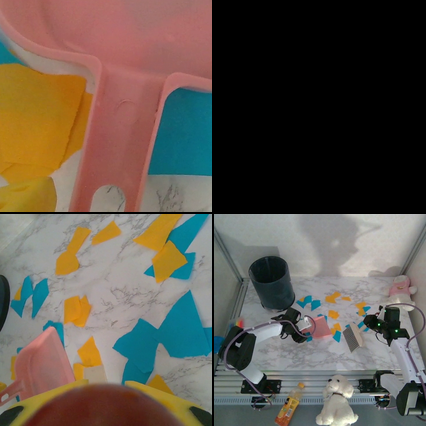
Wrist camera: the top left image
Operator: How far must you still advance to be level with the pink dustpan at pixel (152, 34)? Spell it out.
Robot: five centimetres
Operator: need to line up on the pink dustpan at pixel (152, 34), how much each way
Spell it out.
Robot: right one centimetre, then up five centimetres
